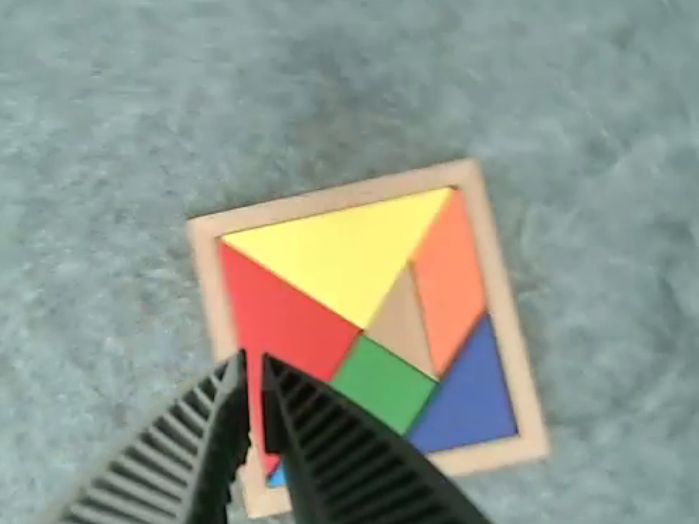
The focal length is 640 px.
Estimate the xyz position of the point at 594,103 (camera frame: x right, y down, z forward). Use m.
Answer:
(0.097, -0.063, 0.268)

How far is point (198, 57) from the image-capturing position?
251 millimetres

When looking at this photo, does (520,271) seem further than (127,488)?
Yes

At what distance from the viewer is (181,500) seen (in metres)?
0.08

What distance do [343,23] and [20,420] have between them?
20.0 centimetres

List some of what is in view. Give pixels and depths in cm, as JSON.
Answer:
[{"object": "green square", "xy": [382, 381], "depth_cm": 24.3}, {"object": "red triangle", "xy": [274, 328], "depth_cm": 23.8}, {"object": "blue triangle", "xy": [471, 399], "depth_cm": 24.8}, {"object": "yellow triangle", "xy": [336, 251], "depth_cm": 24.2}, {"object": "tan triangle", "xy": [403, 331], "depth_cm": 24.4}]

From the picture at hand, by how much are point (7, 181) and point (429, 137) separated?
6.59 inches

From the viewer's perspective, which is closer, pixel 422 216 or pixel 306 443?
pixel 306 443

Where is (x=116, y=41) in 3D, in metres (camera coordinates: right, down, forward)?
(-0.091, -0.086, 0.249)

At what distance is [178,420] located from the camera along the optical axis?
101 mm

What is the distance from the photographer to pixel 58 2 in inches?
9.74

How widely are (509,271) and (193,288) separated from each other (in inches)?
4.97

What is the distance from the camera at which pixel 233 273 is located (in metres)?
0.24

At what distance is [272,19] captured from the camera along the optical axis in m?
0.26

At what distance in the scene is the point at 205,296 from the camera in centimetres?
23.9

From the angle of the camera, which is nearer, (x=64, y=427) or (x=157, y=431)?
(x=157, y=431)

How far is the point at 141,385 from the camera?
0.792ft

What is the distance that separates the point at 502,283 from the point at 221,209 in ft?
0.37
